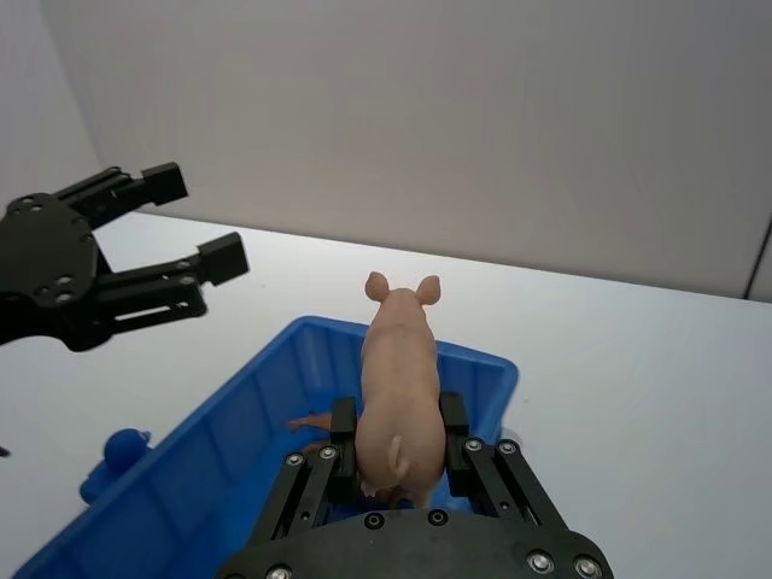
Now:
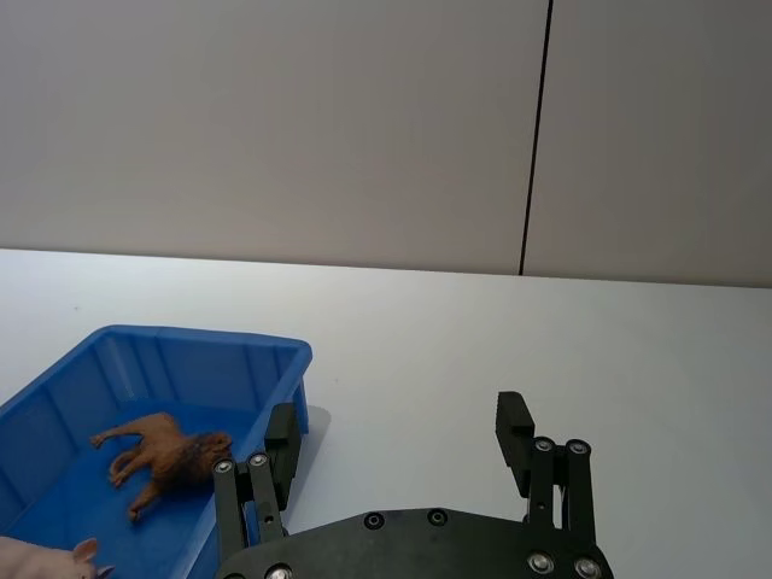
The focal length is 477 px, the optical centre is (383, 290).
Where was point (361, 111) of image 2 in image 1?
[572, 99]
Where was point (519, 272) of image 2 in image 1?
[744, 294]
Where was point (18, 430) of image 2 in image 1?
[231, 410]
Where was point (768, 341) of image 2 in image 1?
out of view
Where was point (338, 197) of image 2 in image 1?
[530, 193]
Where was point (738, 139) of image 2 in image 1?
out of view
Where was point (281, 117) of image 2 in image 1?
[479, 104]
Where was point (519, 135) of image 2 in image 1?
out of view
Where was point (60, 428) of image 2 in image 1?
[261, 412]
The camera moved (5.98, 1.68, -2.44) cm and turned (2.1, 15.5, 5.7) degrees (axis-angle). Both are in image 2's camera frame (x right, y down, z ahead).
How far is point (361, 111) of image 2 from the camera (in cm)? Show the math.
Match in image 1: (572, 99)
Lens distortion: small
Corrected for the turn = (572, 99) rotated by (-2.1, -15.5, -5.7) degrees = (416, 119)
Parallax in x = 416 - 361 = 55 px
Pixels from centre = 416 - 383 = 33 px
Depth = (focal length × move right - pixels from centre × move ahead) / parallax = (477 × 5.98 - 33 × (-2.44)) / 55 = (2852.46 - (-80.52)) / 55 = 2932.98 / 55 = 53.3 cm
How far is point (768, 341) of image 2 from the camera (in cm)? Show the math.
Match in image 1: out of view, so can't triangulate
Depth ≈ 44.6 cm
